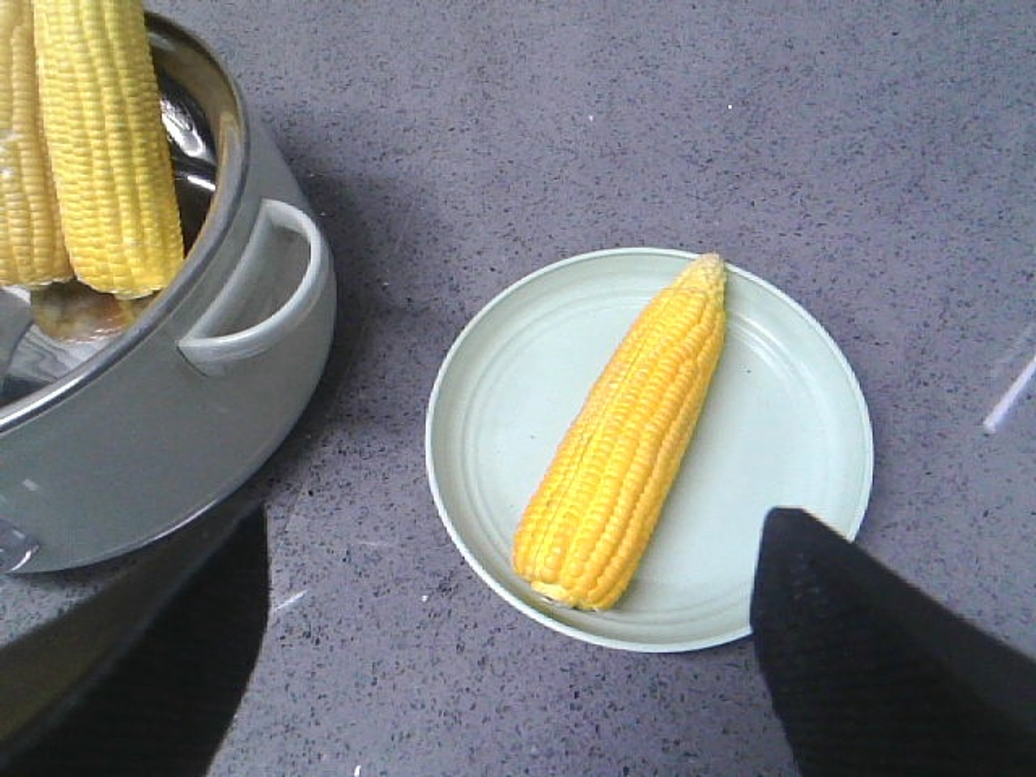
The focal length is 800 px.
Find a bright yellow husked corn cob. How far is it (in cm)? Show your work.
Location: (594, 509)
Endpoints: (587, 403), (684, 451)
Span in pixels = sqrt((684 - 587)**2 + (451 - 403)**2) = 108 px
True span ~ 4.6 cm
Depth = focal length * true span / span in pixels = 800 * 4.6 / 108 = 34.1 cm
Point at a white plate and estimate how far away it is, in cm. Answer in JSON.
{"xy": [782, 437], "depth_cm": 37.1}
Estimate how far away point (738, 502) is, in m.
0.361
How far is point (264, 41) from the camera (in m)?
0.568
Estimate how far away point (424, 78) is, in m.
0.539
